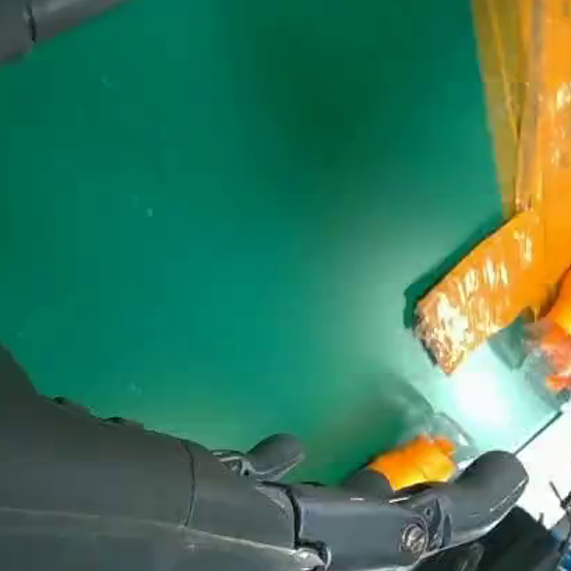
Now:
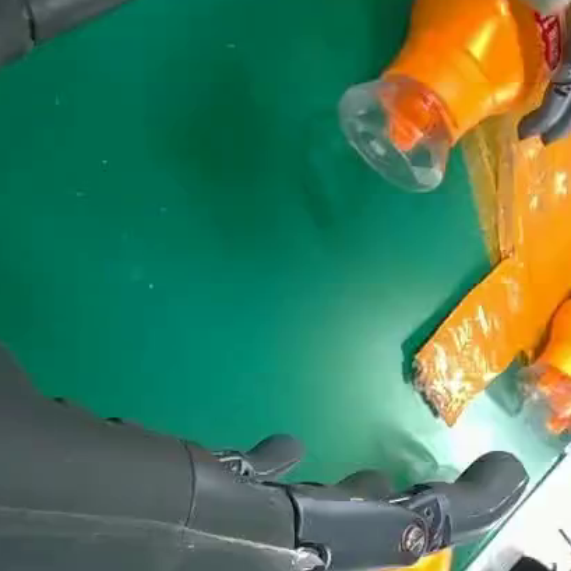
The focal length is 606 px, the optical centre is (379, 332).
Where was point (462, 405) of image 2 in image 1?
[462, 355]
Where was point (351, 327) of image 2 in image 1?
[353, 269]
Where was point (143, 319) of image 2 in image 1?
[139, 245]
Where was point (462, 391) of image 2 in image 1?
[463, 342]
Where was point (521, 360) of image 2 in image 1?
[526, 317]
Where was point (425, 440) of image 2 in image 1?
[421, 386]
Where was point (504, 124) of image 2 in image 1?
[533, 70]
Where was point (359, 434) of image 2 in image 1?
[354, 376]
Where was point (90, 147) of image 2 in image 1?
[88, 64]
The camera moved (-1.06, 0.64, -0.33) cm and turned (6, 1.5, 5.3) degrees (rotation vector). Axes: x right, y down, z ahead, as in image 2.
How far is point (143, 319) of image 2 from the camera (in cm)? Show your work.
Match in image 1: (139, 245)
Lens distortion: small
With the camera's turn undone = (139, 245) rotated by (-6, -1.5, -5.3) degrees = (118, 332)
Disparity in x = 118 - 143 = -25 px
Pixels from centre = 118 - 379 = -261 px
Depth = (focal length · move right - pixels from centre · move ahead) / disparity = (606 · (-1.06) - (-261) · (-0.33)) / (-25) = (-642.36 - 86.13) / (-25) = -728.49 / (-25) = 29.1 cm
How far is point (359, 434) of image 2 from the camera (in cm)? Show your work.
Match in image 1: (354, 376)
Lens distortion: small
With the camera's turn undone = (354, 376) rotated by (-6, -1.5, -5.3) degrees = (345, 443)
Disparity in x = 345 - 359 = -14 px
Pixels from centre = 345 - 379 = -34 px
Depth = (focal length · move right - pixels from centre · move ahead) / disparity = (606 · (-1.06) - (-34) · (-0.33)) / (-14) = (-642.36 - 11.22) / (-14) = -653.58 / (-14) = 46.7 cm
